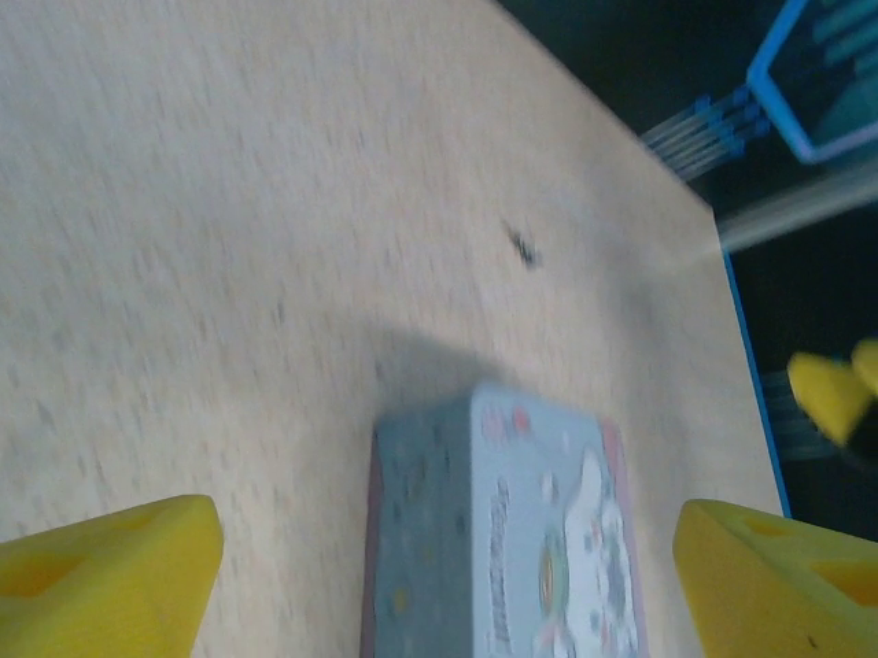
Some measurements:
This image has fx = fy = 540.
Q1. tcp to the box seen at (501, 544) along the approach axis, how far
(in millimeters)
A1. About 90 mm.

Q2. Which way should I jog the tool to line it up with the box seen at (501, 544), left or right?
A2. Right.

